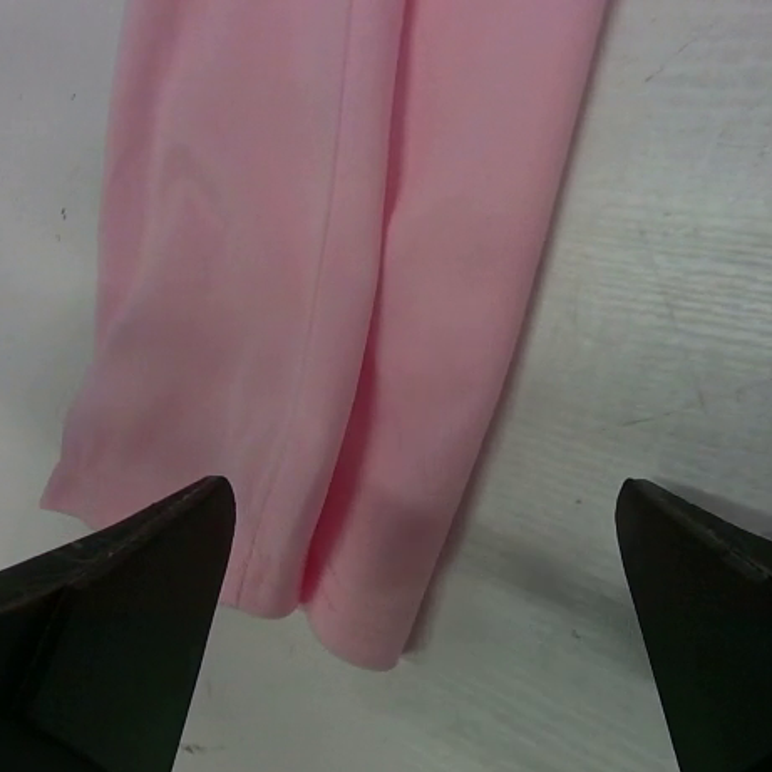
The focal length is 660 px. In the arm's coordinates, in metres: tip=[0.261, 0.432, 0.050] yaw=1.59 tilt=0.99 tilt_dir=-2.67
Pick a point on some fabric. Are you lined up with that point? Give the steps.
Fabric: pixel (334, 171)
Where the gripper would land if lowered vertically: (496, 465)
Offset right in the picture ≈ -0.053 m
Offset up in the picture ≈ 0.090 m
Picture right, in the arm's axes = (cos(yaw), sin(yaw)) = (cos(1.59), sin(1.59)) = (-0.019, 1.000)
Picture up, in the arm's axes = (-sin(yaw), cos(yaw)) = (-1.000, -0.019)
Move = offset right * picture right + offset up * picture up = -0.053 * (-0.019, 1.000) + 0.090 * (-1.000, -0.019) = (-0.089, -0.055) m
Target = tip + move = (0.261, 0.432) + (-0.089, -0.055) = (0.172, 0.377) m
Length of the move = sqrt((-0.089)^2 + (-0.055)^2) = 0.105 m
Lined up (within 0.02 m)? 0.105 >= 0.02, so no
